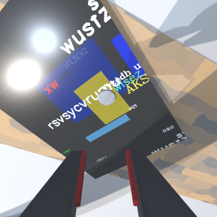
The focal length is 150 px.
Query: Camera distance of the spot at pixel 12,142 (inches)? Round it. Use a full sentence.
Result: The spot at pixel 12,142 is at a depth of 9 inches.
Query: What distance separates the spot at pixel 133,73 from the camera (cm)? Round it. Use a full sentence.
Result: The spot at pixel 133,73 sits 15 centimetres from the camera.
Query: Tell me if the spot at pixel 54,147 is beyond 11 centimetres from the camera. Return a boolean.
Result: true
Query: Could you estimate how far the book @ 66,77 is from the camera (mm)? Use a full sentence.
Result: The z-distance from the camera to the book @ 66,77 is 153 millimetres.
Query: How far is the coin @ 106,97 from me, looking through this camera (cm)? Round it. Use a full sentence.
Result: In camera coordinates, the coin @ 106,97 has a depth of 16 centimetres.
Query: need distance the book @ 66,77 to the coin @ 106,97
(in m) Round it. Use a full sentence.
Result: distance from the book @ 66,77 to the coin @ 106,97 is roughly 0.05 metres
